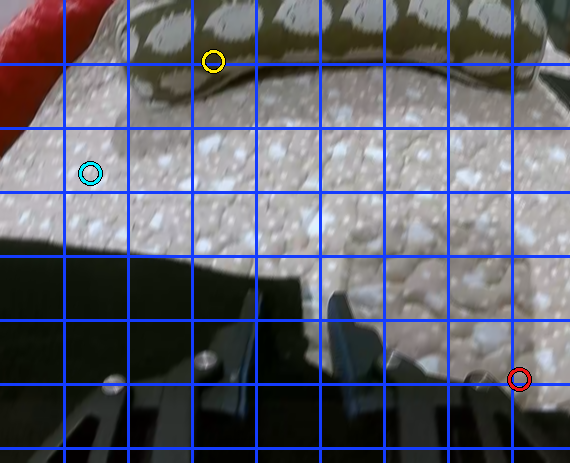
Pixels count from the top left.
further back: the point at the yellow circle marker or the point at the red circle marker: The point at the yellow circle marker
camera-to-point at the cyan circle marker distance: 0.21 m
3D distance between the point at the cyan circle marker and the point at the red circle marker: 0.31 m
